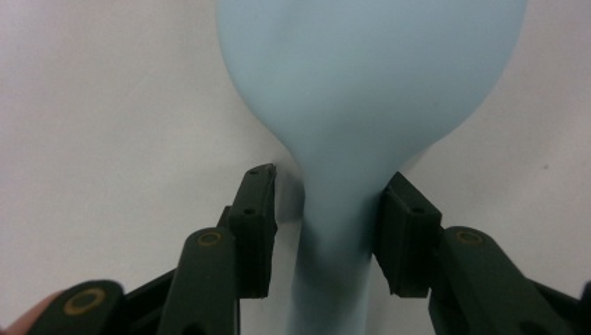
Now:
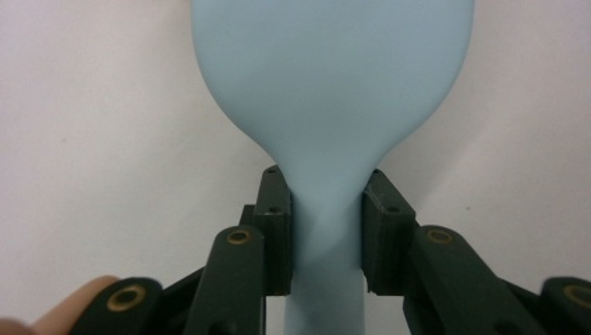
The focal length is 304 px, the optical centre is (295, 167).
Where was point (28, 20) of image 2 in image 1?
out of view
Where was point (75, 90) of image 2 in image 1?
out of view
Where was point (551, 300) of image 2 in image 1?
on the gripper
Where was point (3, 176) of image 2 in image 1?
out of view
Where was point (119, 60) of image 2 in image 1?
out of view
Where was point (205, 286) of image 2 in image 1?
on the gripper
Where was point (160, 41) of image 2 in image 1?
out of view
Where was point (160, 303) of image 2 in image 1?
on the gripper
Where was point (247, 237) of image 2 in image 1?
on the gripper
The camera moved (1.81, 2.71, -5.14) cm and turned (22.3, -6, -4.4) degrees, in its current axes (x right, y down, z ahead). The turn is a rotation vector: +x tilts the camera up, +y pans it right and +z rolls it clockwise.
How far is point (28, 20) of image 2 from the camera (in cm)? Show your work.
In image 1: out of view, so can't triangulate
Depth: about 20.9 cm
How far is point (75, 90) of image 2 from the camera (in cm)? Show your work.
In image 1: out of view, so can't triangulate
Depth: about 18.9 cm
